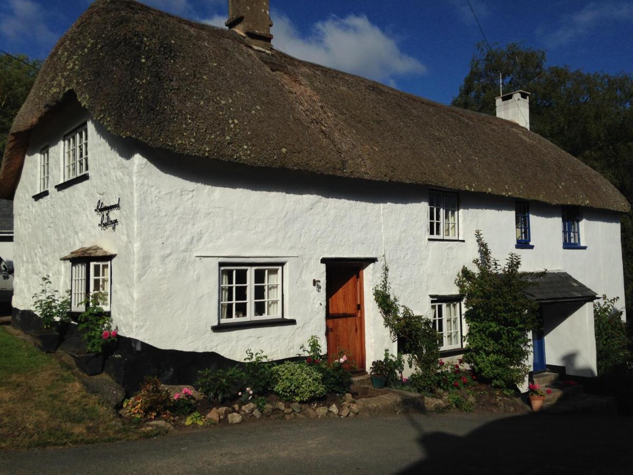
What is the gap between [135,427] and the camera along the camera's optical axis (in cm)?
681

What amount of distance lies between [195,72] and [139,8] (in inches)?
75.4

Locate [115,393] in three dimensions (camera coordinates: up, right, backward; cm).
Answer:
(-209, -269, -729)

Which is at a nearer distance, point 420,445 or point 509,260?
point 420,445

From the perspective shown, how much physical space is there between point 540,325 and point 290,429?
9714 mm

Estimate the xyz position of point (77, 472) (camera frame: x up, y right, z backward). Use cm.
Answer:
(-232, -236, -537)

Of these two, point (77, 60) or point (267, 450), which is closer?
point (267, 450)

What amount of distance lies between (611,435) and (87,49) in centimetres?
1014

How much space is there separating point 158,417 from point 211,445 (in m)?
1.18

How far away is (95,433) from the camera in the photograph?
657 cm

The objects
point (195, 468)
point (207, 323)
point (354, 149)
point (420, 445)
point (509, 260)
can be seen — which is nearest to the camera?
point (195, 468)

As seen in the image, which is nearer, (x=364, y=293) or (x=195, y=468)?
(x=195, y=468)

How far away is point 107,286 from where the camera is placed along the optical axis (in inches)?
324

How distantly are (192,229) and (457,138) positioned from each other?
777cm

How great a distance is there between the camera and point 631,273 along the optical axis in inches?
882

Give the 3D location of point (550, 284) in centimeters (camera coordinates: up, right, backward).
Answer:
(-115, 570, -1320)

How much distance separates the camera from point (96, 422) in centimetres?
681

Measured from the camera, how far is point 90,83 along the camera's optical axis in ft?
25.9

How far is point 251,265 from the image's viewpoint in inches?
338

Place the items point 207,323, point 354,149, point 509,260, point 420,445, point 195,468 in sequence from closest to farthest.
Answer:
1. point 195,468
2. point 420,445
3. point 207,323
4. point 354,149
5. point 509,260

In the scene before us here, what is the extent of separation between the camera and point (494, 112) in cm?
3016

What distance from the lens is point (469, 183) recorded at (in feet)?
38.1

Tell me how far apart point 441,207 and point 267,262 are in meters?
4.76
